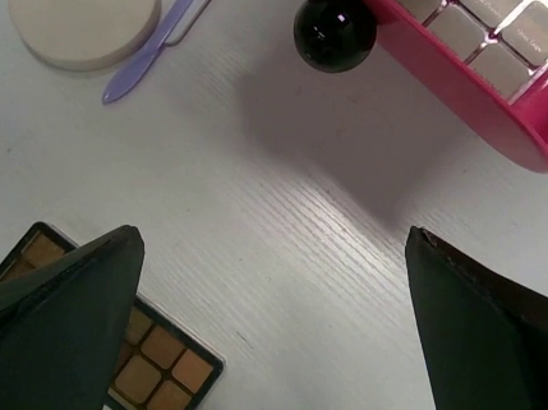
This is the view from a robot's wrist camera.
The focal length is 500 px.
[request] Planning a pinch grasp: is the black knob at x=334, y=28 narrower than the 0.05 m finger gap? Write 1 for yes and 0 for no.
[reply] 1
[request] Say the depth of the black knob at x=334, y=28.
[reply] It's about 0.179 m away.
